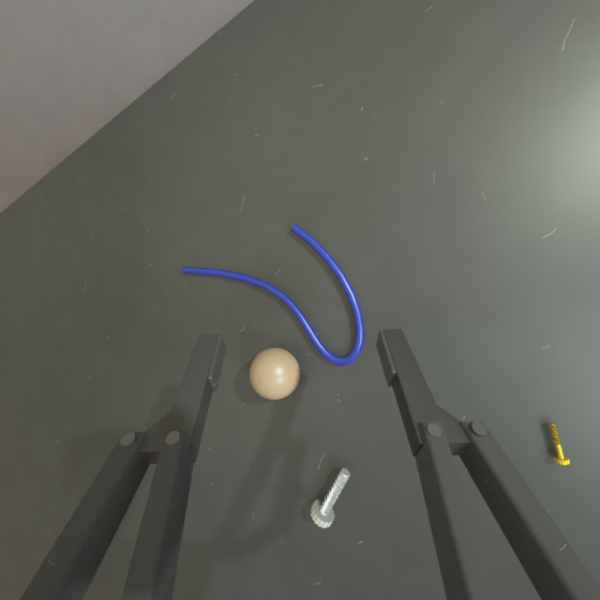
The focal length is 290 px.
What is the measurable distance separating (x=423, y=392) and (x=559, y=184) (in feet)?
0.526

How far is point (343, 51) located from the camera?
21.0cm

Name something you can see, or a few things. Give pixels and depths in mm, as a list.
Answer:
- ball (274, 373): 209 mm
- bolt (324, 508): 228 mm

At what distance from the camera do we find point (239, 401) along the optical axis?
0.877 feet

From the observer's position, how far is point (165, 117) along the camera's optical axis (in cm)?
27.6

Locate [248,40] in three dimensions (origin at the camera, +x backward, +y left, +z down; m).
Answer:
(-0.238, 0.043, -0.216)

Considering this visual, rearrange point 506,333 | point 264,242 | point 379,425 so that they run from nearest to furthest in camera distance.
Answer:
1. point 506,333
2. point 379,425
3. point 264,242

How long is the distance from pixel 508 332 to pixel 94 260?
404mm

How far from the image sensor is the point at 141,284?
304 millimetres

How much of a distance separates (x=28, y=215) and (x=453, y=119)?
0.490m

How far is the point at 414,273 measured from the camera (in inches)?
7.98

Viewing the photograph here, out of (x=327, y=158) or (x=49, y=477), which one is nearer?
(x=327, y=158)

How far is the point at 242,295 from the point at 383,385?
0.140 meters

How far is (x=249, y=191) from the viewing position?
0.813 ft

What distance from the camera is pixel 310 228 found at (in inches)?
9.03

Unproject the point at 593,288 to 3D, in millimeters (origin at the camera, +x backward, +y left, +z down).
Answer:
(-167, -171, -7)

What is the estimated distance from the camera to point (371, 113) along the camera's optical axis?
206mm

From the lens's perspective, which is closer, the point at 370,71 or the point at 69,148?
the point at 370,71
